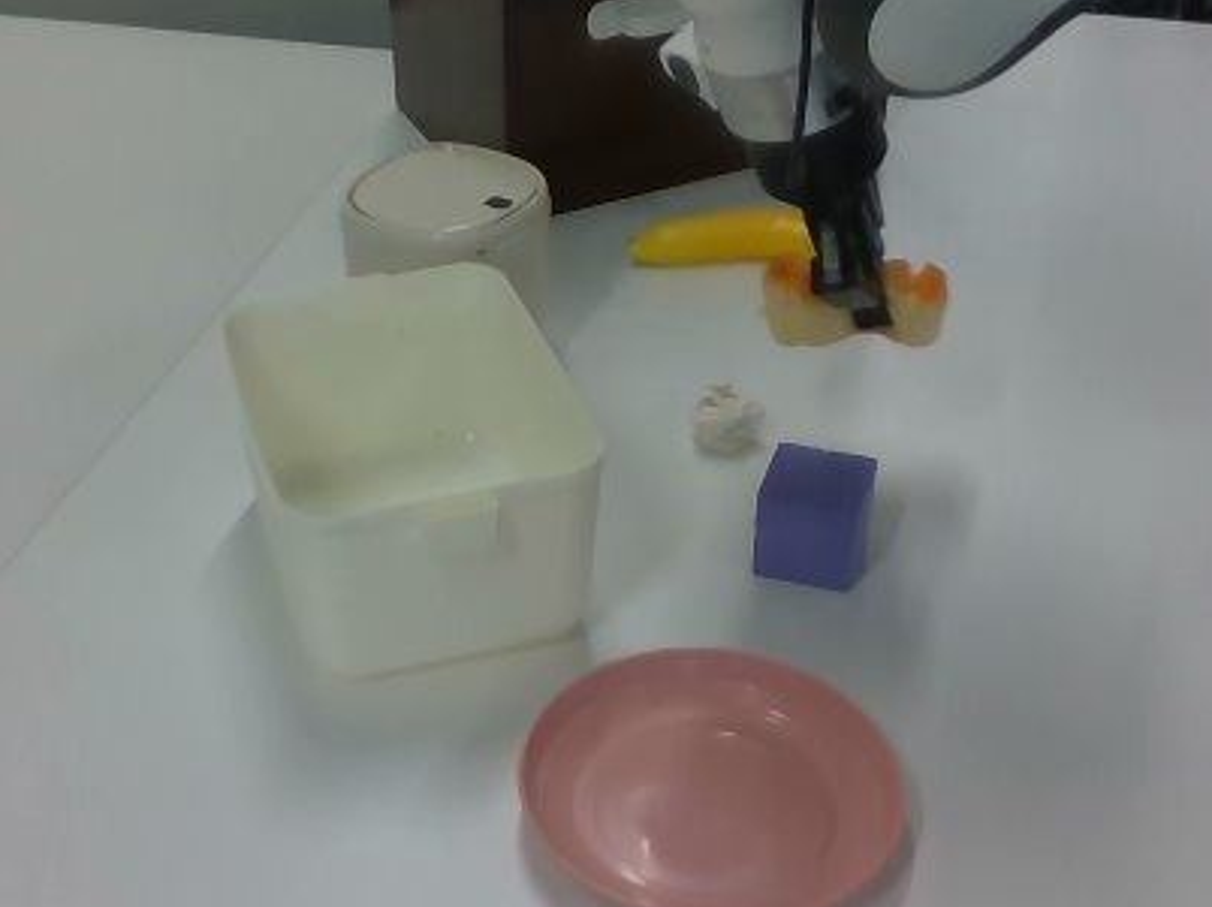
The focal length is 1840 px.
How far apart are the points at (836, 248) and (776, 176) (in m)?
0.057
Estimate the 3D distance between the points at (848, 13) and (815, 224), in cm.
21.1
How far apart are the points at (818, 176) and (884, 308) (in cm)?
13.7
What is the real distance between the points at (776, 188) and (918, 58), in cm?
20.0
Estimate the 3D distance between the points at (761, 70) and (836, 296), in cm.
16.3
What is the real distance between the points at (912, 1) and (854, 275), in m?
0.239
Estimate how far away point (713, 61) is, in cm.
99.0
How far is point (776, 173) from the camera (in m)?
1.038
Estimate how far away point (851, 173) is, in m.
1.031
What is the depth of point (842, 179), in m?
1.032
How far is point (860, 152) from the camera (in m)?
1.026
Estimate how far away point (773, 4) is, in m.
0.943
